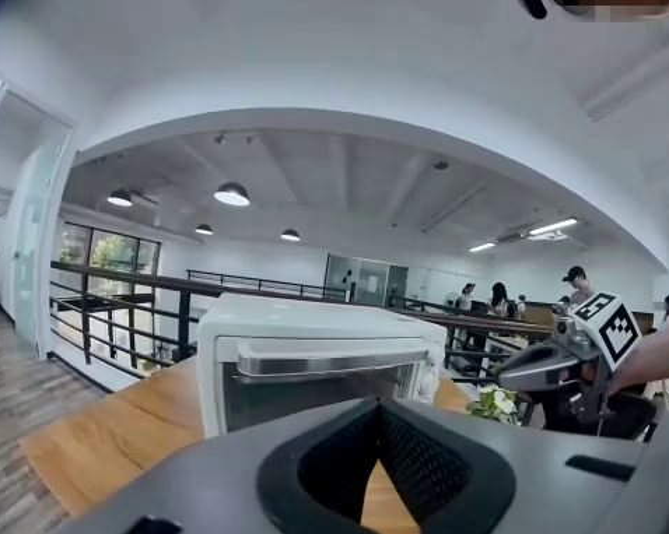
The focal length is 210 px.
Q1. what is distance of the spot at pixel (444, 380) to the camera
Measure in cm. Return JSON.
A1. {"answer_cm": 70.3}

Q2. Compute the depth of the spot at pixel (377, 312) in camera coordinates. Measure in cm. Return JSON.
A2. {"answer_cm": 46.9}

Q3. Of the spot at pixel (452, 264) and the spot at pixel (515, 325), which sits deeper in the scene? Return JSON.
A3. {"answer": "spot at pixel (452, 264)"}

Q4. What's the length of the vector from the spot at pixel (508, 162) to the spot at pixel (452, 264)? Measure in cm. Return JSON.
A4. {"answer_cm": 456.8}

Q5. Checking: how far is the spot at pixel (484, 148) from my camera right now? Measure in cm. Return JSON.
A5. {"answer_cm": 117.2}

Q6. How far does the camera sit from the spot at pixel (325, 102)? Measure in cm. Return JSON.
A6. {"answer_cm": 124.9}

